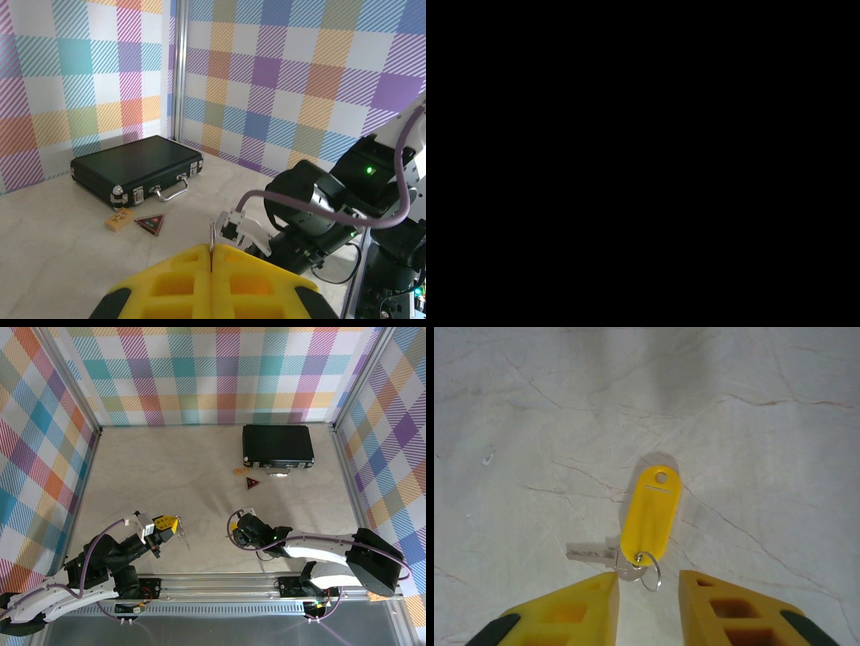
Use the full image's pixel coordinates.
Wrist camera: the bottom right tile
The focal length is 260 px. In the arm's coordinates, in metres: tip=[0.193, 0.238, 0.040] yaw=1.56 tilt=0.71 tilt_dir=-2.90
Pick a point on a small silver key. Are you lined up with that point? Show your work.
Small silver key: at (592, 554)
Where the gripper would land if lowered straight down: (662, 576)
Gap right in the image ≈ -0.034 m
Gap up in the image ≈ 0.011 m
Image right, in the arm's axes = (cos(yaw), sin(yaw)) = (cos(1.56), sin(1.56)) = (0.011, 1.000)
Image up, in the arm's axes = (-sin(yaw), cos(yaw)) = (-1.000, 0.011)
Move = gap right · image right + gap up · image up = -0.034 · (0.011, 1.000) + 0.011 · (-1.000, 0.011) = (-0.011, -0.034) m
Target = tip + move = (0.193, 0.238) + (-0.011, -0.034) = (0.182, 0.204) m
Distance to move = √((-0.011)² + (-0.034)²) = 0.036 m
Lined up (within 0.02 m)? 0.036 ≥ 0.02, so no
